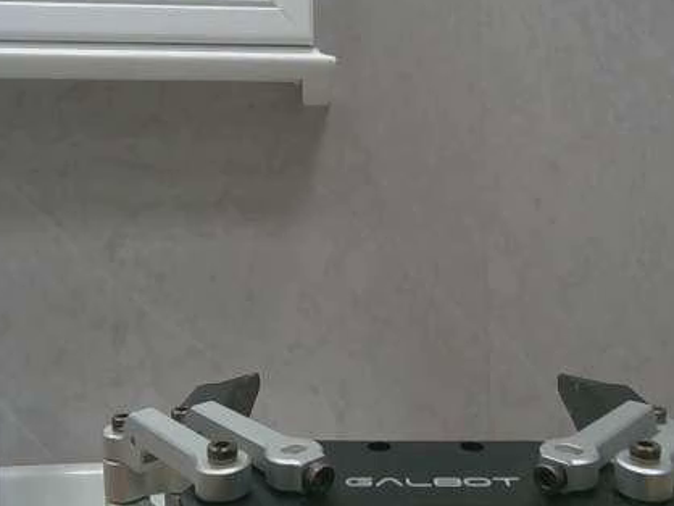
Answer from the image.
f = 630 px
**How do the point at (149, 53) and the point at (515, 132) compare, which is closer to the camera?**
point at (149, 53)

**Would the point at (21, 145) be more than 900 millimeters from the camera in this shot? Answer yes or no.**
No.

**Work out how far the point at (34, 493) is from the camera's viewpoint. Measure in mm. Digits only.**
617

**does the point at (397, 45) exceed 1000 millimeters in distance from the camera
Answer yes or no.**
No.

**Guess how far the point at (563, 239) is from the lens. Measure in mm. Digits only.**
681

